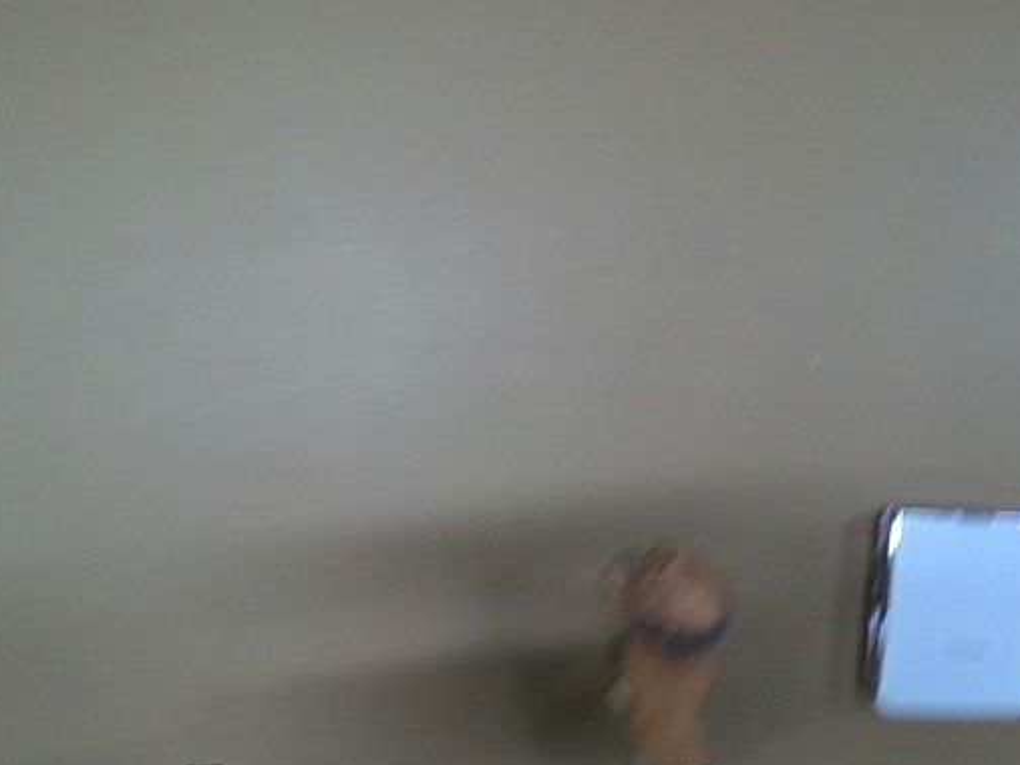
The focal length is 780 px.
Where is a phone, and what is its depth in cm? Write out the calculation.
Pixel: (958, 610)
Endpoints: (942, 719), (965, 511)
Apparent size = √((965 − 942)² + (719 − 511)²) = 209 px
True size ≈ 8.9 cm
Depth = focal length × true size / apparent size = 780 × 8.9 / 209 = 33.2 cm
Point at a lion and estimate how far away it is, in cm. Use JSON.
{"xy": [666, 655], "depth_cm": 27.8}
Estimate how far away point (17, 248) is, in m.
0.291
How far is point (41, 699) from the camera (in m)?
0.307
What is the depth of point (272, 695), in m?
0.315
